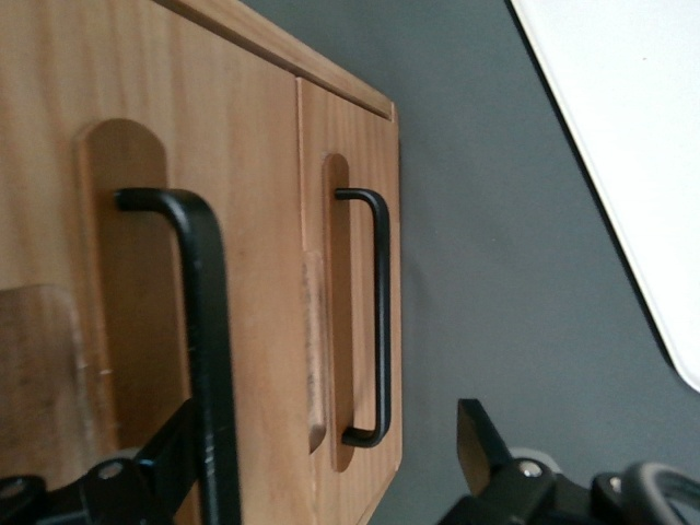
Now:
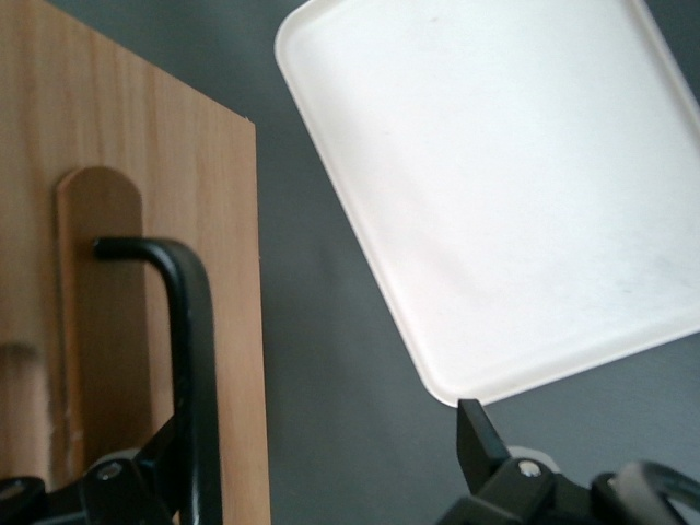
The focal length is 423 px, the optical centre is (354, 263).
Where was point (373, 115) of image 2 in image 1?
[632, 34]
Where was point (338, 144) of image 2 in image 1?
[577, 76]
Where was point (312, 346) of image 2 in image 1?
[523, 317]
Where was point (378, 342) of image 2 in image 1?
[613, 317]
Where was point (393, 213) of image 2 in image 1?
[648, 161]
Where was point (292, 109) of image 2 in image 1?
[516, 35]
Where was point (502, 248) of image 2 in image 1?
out of view
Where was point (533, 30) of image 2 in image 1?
out of view
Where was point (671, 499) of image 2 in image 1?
on the gripper
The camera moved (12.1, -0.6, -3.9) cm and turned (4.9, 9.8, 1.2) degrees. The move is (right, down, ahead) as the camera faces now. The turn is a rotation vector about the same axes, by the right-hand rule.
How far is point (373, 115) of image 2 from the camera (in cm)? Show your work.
Match in image 1: (632, 34)
Lens distortion: small
Corrected for the turn = (632, 34) rotated by (-4.9, -9.8, -1.2) degrees = (526, 92)
Parallax in x = 526 − 373 = 153 px
Pixels from centre = 526 − 354 = 172 px
Depth = (focal length × move right − pixels from centre × move ahead) / parallax = (423 × 12.1 − 172 × (-3.9)) / 153 = (5118.3 − (-670.8)) / 153 = 5789.1 / 153 = 37.8 cm
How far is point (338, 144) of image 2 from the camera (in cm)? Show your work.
Match in image 1: (577, 76)
Lens distortion: small
Corrected for the turn = (577, 76) rotated by (-4.9, -9.8, -1.2) degrees = (483, 125)
Parallax in x = 483 − 338 = 145 px
Pixels from centre = 483 − 354 = 129 px
Depth = (focal length × move right − pixels from centre × move ahead) / parallax = (423 × 12.1 − 129 × (-3.9)) / 145 = (5118.3 − (-503.1)) / 145 = 5621.4 / 145 = 38.8 cm
